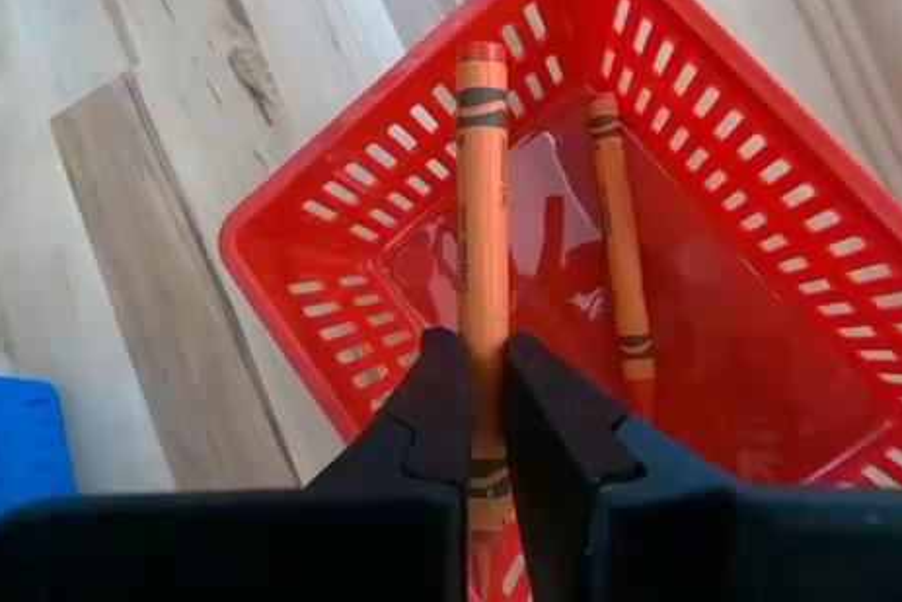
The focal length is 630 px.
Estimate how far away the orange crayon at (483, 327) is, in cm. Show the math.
True size ≈ 7.7 cm
Edges: (481, 43), (486, 532)
Size in pixels = √((486 − 481)² + (532 − 43)²) = 489 px
Depth = focal length × true size ÷ size in pixels = 630 × 7.7 ÷ 489 = 9.9 cm
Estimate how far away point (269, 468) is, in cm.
20.1
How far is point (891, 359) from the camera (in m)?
0.144
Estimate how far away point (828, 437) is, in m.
0.162
